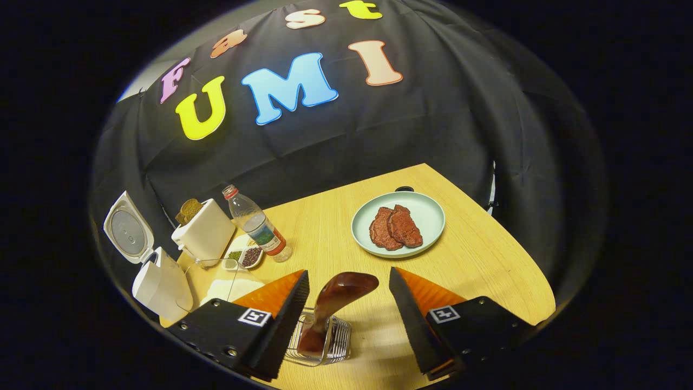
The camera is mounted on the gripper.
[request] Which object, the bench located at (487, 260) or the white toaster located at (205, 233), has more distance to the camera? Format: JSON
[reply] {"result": "white toaster"}
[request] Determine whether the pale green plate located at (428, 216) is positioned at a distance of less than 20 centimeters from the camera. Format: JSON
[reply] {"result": false}
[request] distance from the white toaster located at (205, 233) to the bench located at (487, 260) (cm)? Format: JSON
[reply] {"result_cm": 71.6}
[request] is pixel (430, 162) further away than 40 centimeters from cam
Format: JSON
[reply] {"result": true}
